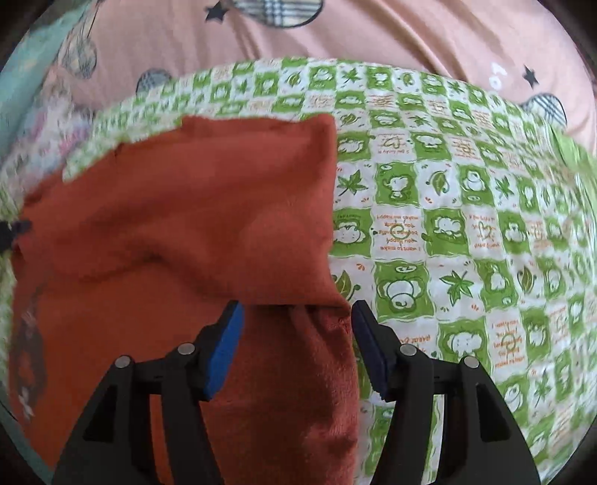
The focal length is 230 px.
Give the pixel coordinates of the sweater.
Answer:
[186,209]

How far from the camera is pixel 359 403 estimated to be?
0.11 m

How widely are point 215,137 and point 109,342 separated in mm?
237

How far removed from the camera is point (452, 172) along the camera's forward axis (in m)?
0.18

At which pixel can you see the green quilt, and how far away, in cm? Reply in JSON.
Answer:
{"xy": [448, 232], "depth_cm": 15.6}

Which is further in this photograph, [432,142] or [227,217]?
[432,142]

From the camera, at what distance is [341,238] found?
0.582ft

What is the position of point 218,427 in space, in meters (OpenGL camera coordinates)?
(-0.048, -0.111, -0.103)

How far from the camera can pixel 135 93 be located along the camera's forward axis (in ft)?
1.14

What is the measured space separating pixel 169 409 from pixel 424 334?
0.452ft

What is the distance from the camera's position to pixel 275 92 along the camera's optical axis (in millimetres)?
282

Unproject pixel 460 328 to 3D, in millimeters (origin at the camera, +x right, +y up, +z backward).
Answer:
(108, -53, -116)

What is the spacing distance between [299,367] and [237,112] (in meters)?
0.31

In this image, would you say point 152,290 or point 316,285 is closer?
point 316,285

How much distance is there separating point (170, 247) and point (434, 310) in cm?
19.7

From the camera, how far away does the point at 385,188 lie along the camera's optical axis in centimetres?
18.9

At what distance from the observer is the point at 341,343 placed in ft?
0.38

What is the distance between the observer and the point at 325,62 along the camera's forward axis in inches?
10.25

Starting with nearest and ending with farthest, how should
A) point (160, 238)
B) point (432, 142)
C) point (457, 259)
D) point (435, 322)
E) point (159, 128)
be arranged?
point (435, 322)
point (457, 259)
point (160, 238)
point (432, 142)
point (159, 128)
